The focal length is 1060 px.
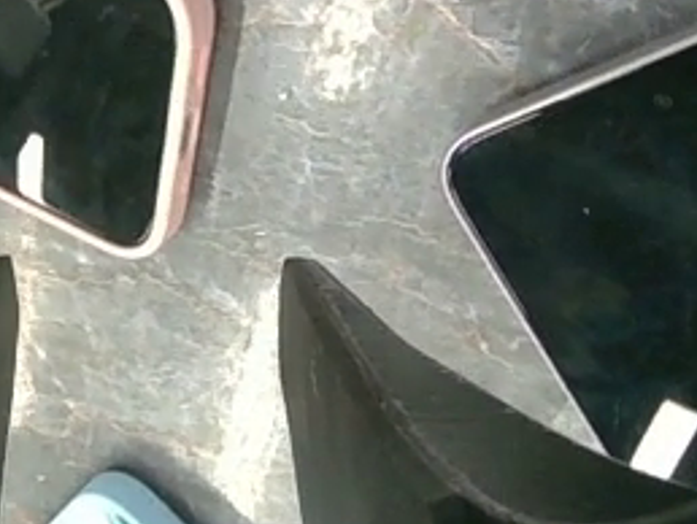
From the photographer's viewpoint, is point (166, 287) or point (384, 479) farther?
point (166, 287)

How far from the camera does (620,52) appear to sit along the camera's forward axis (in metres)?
0.185

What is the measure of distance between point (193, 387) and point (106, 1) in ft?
0.349

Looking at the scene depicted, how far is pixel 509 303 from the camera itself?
0.720 feet

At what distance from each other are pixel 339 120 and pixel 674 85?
0.066 m

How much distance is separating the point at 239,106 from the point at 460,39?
52 mm

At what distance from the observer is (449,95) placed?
7.94 inches

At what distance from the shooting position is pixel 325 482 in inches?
4.34

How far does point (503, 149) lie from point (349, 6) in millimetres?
40

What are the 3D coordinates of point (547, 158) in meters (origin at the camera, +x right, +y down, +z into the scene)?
(0.033, -0.018, 0.188)

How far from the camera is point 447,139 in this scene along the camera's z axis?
0.207 m

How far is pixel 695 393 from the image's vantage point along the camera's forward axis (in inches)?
7.92

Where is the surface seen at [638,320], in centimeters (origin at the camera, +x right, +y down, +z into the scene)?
(5.0, 0.9, 19.8)

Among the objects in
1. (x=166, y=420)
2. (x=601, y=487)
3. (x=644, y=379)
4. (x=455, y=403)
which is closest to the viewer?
(x=601, y=487)

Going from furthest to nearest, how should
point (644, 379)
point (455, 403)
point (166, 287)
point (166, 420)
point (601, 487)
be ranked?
point (166, 420) > point (166, 287) > point (644, 379) > point (455, 403) > point (601, 487)

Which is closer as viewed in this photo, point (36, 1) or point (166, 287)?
point (36, 1)

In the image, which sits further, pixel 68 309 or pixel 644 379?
pixel 68 309

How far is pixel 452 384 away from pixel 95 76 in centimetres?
14.1

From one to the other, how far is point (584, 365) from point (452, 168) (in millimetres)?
44

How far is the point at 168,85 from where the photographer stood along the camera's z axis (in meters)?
0.211

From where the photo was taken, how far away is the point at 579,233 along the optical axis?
0.193 m

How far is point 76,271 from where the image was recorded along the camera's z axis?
269mm

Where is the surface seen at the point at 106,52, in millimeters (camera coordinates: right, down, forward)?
(-50, -44, 214)
